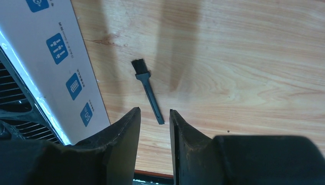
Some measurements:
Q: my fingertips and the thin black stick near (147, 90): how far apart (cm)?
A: 2 cm
